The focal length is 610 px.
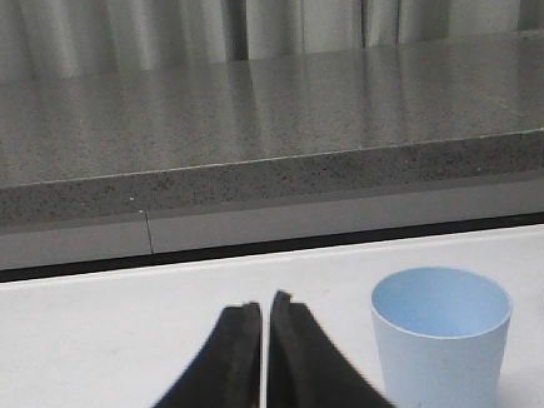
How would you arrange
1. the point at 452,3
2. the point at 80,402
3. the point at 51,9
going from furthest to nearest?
the point at 452,3
the point at 51,9
the point at 80,402

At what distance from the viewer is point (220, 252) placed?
0.601 meters

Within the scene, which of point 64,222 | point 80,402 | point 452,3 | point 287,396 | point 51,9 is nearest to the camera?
point 287,396

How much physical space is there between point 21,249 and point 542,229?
1.629 ft

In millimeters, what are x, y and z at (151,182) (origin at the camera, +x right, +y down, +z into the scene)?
(-111, -20, 563)

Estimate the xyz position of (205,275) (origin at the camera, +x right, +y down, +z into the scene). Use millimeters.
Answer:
(-61, 66, 564)

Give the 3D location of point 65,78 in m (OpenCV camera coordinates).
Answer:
(-0.381, -0.232, 1.129)

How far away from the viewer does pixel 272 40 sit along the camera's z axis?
115.2 cm

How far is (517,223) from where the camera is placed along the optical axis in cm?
61.1

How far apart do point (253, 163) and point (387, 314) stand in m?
0.233

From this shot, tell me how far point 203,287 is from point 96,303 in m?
0.093

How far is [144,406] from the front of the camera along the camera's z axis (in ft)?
1.330

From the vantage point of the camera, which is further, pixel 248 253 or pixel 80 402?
pixel 248 253

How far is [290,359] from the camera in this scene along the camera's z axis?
94mm

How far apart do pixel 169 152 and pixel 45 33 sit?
64.3 cm

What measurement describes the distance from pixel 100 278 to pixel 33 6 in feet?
2.395

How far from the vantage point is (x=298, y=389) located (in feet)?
0.279

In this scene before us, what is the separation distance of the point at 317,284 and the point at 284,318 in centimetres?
42.7

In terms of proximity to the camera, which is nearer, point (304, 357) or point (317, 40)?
point (304, 357)

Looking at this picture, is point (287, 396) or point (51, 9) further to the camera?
point (51, 9)

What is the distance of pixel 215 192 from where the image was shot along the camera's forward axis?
0.571 metres

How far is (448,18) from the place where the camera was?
120.4cm

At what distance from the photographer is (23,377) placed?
1.463 ft
